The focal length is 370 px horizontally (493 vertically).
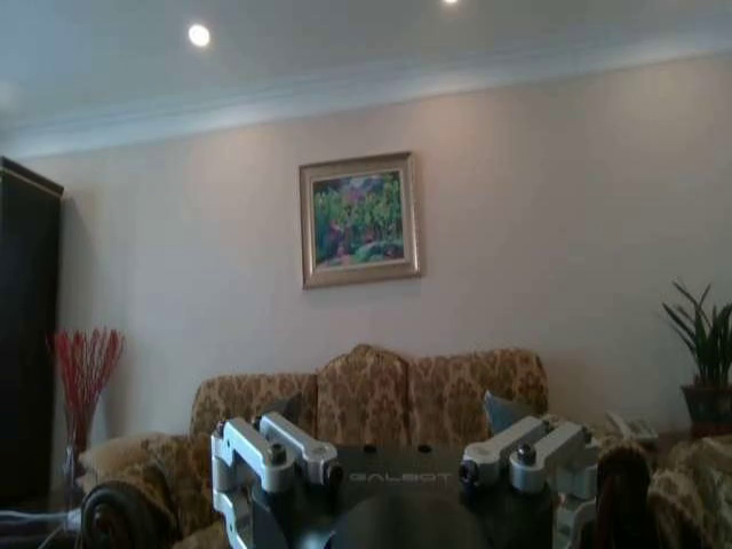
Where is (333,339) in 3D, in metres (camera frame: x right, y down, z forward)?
(-0.245, 0.281, 2.449)

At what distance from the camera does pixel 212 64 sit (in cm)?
247.4

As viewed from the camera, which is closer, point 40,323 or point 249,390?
point 249,390

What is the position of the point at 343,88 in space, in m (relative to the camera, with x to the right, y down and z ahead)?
(-0.192, -1.031, 2.639)

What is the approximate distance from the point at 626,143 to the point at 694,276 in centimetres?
75.5

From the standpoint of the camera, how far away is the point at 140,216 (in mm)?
2672

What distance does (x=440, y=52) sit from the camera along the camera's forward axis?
254.5 cm

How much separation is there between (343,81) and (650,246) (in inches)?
86.02

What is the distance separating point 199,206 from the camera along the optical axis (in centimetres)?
264.5

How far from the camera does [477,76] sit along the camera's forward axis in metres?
2.586

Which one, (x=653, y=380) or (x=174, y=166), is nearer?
(x=653, y=380)

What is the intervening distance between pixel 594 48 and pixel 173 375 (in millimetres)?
3302

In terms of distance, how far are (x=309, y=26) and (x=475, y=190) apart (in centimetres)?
131.4

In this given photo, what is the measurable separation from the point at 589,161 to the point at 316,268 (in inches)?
74.79

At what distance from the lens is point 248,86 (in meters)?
2.655

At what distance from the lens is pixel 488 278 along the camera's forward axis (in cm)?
241.4

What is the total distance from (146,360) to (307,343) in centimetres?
111.2

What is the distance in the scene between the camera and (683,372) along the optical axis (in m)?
2.238

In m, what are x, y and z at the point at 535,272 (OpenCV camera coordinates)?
(1.064, -0.045, 2.393)

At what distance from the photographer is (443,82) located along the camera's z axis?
2.603 meters
